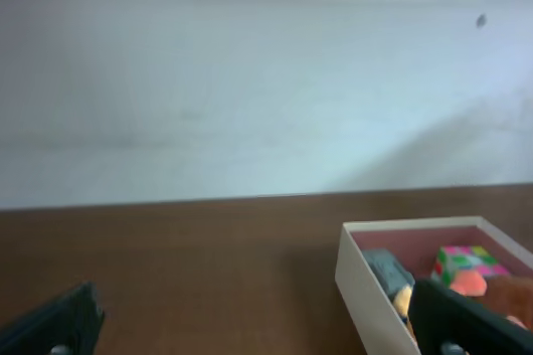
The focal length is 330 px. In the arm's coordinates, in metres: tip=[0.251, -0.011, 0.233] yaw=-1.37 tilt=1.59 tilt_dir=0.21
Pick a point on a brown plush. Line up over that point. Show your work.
Brown plush: pixel (517, 297)
Going straight down, the gripper lands: below the picture
Error right in the picture ≈ 0.251 m
Error up in the picture ≈ 0.164 m
Picture right, in the arm's axes = (cos(yaw), sin(yaw)) = (cos(-1.37), sin(-1.37)) = (0.199, -0.980)
Picture up, in the arm's axes = (-sin(yaw), cos(yaw)) = (0.980, 0.199)
Move = error right × picture right + error up × picture up = 0.251 × (0.199, -0.980) + 0.164 × (0.980, 0.199) = (0.211, -0.213) m
New position = tip + move = (0.251, -0.011) + (0.211, -0.213) = (0.462, -0.224) m
Length of the move = √(0.211² + (-0.213)²) = 0.300 m
Lined up to begin with (within 0.02 m)? 0.300 ≥ 0.02, so no
